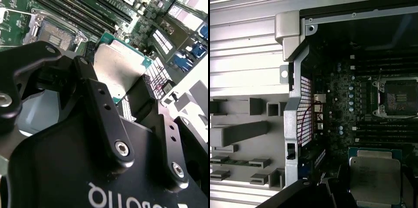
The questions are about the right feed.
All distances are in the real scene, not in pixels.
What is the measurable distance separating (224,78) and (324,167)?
1.079 ft

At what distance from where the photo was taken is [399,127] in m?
0.308

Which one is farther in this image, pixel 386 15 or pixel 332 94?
pixel 332 94

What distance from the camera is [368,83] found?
32.5 cm

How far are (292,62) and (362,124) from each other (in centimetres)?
18.2

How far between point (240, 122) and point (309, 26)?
303 millimetres

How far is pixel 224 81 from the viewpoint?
0.438 m

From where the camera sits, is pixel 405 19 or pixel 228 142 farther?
pixel 228 142

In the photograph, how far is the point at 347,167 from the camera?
0.514ft

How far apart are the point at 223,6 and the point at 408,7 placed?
1.463 feet

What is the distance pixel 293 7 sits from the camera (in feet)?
1.276

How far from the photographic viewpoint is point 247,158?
41.0 centimetres

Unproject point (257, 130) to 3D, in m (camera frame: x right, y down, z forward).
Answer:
(-0.117, 0.056, 0.363)

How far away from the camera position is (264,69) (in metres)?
0.407

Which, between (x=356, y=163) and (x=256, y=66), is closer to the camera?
(x=356, y=163)

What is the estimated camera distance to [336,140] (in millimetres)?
341

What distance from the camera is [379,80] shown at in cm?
31.7

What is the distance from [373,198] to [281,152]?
271mm

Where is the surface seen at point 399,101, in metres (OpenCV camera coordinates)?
(0.158, -0.004, 0.308)

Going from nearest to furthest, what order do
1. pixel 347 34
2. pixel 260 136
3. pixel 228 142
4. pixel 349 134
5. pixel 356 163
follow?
pixel 356 163
pixel 347 34
pixel 228 142
pixel 349 134
pixel 260 136

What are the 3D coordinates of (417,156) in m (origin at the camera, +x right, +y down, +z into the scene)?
(0.188, 0.096, 0.301)

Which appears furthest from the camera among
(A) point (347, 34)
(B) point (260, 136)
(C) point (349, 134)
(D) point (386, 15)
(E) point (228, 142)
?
(B) point (260, 136)

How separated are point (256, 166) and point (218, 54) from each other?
0.293 m
